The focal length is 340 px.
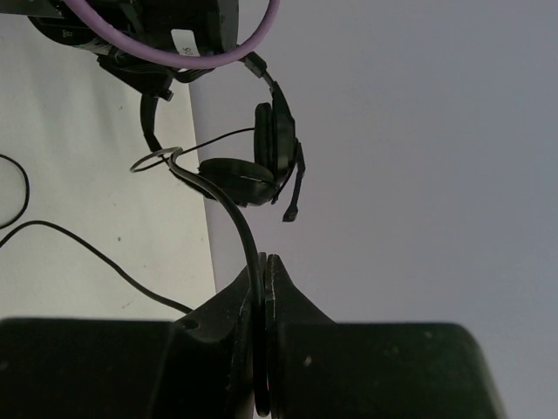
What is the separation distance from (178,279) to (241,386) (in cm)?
64.3

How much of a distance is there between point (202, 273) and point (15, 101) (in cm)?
45.2

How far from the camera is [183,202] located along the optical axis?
0.676 m

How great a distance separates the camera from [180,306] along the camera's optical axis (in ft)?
2.237

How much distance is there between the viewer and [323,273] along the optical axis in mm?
667

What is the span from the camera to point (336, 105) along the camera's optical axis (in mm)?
568

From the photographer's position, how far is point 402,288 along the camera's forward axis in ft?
1.988

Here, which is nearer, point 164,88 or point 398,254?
point 164,88

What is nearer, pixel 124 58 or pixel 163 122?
pixel 124 58

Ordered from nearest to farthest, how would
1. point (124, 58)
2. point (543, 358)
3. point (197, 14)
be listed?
point (197, 14)
point (124, 58)
point (543, 358)

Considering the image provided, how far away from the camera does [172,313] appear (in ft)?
2.166

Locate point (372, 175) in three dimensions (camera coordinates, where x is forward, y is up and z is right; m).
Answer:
(0.575, 0.065, 0.157)

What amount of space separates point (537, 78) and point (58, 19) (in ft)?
1.785

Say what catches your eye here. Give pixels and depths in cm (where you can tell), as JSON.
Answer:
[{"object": "purple robot cable", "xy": [205, 64]}, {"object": "boom mic", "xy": [296, 187]}, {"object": "earcups", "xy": [262, 157], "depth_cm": 38.5}, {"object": "thin cable", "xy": [231, 210]}]

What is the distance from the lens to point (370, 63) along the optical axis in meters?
0.528

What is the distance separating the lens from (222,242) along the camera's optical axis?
0.748 m

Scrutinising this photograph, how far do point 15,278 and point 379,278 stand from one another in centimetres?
54.8

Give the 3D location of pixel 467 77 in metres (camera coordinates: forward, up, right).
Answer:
(0.483, 0.196, 0.269)
